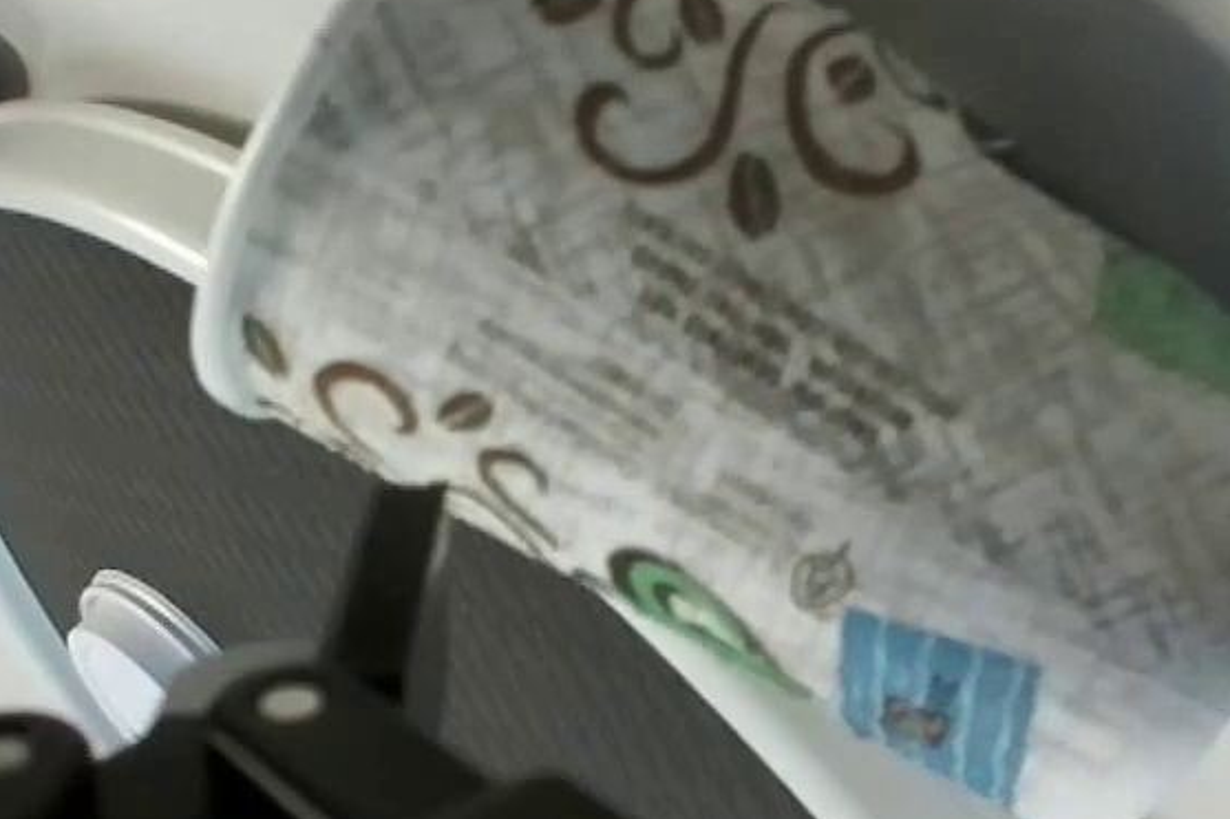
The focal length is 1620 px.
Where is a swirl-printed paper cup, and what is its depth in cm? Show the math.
Position in the image: (643, 281)
Opposite edges: (622, 611), (957, 112)
Size in the image = sqrt((957 - 622)^2 + (611 - 112)^2) = 601 px
Real size: about 6.4 cm
Distance from the camera = focal length * real size / size in the image = 1620 * 6.4 / 601 = 17.3 cm
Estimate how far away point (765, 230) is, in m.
0.158
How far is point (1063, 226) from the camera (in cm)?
16.6
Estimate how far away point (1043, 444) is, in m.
0.156
